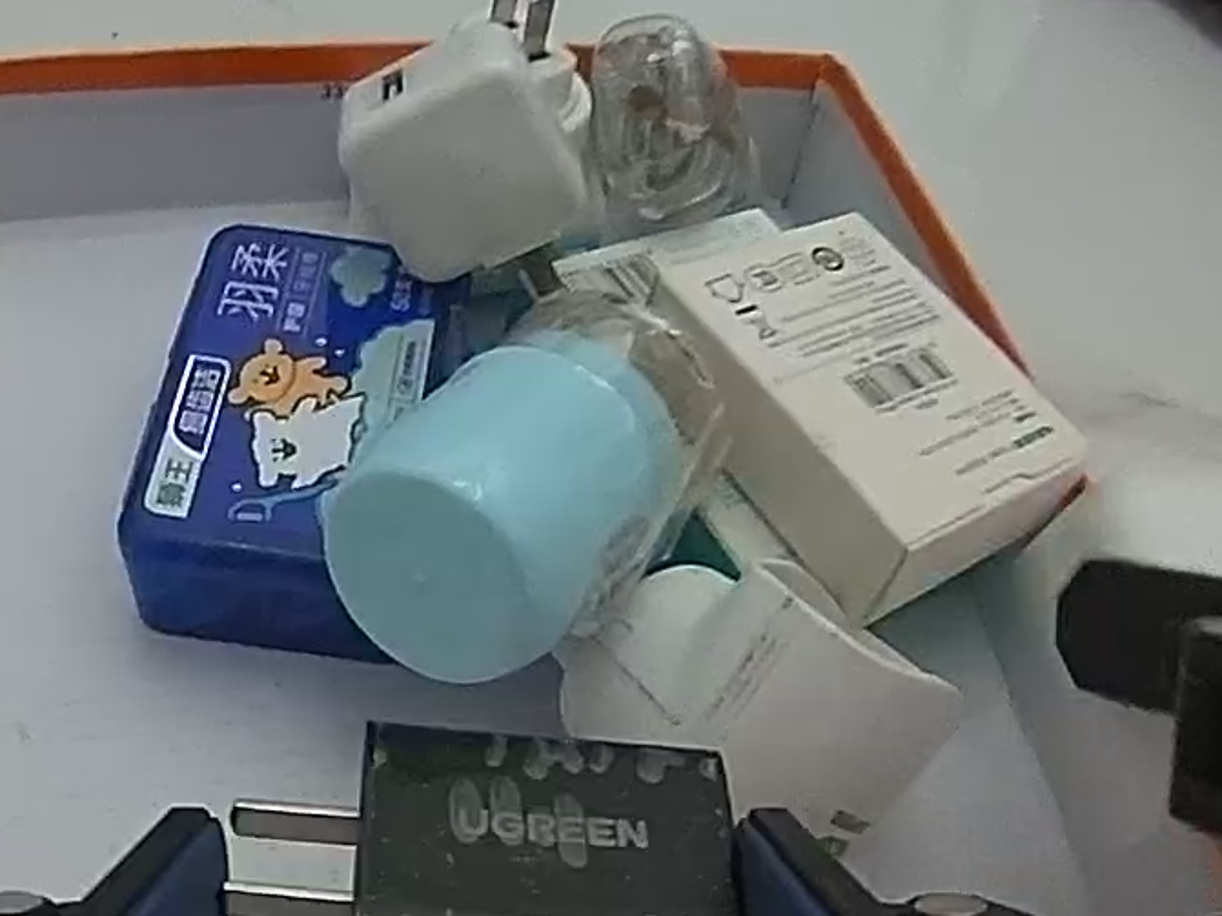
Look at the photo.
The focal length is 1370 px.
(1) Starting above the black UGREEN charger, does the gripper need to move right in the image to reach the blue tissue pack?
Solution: no
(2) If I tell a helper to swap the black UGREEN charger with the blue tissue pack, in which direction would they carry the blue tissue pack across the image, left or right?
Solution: right
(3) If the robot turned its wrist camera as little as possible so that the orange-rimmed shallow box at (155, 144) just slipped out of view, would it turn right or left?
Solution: right
